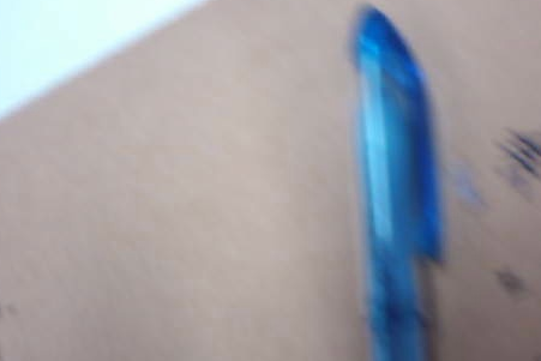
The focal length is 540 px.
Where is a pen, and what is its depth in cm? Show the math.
Position in the image: (403, 230)
Edge pixels: (367, 260), (439, 256)
Apparent size = sqrt((439 - 367)^2 + (260 - 256)^2) = 72 px
True size ≈ 1.5 cm
Distance from the camera = focal length * true size / apparent size = 540 * 1.5 / 72 = 11.2 cm
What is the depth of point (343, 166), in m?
0.124
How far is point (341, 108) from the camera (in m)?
0.126
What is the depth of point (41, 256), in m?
0.143
